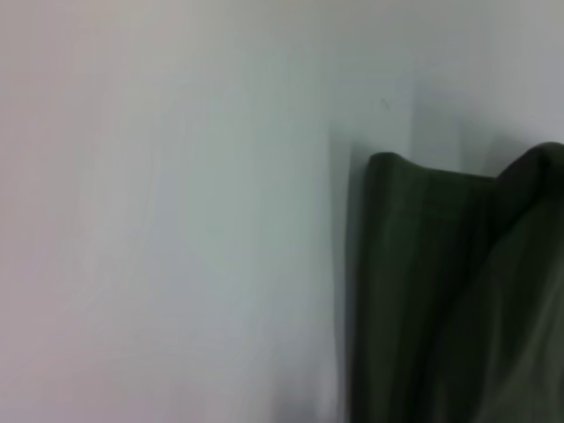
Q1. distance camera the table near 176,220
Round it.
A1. approximately 6 inches

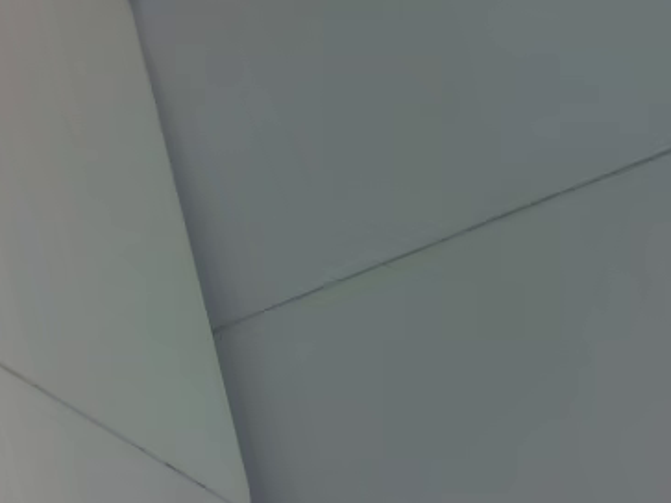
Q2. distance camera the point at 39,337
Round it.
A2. approximately 25 inches

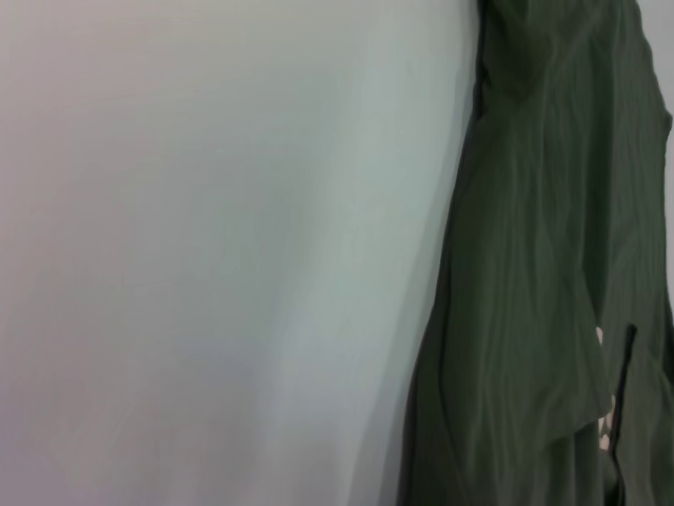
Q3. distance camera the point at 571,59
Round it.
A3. approximately 17 inches

